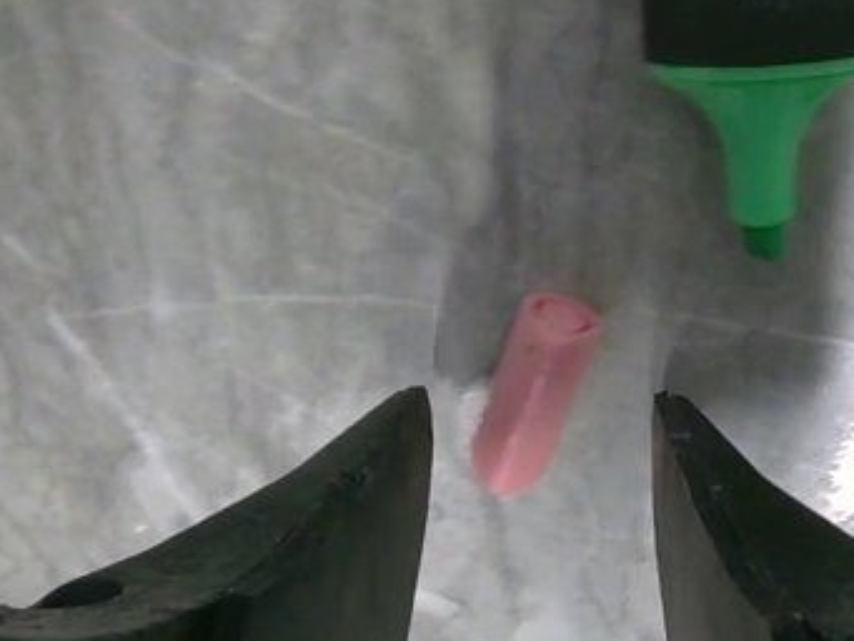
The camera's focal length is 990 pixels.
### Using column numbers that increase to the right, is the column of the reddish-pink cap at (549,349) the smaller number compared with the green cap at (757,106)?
Yes

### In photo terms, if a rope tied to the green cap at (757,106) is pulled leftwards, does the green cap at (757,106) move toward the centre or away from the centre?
Toward the centre

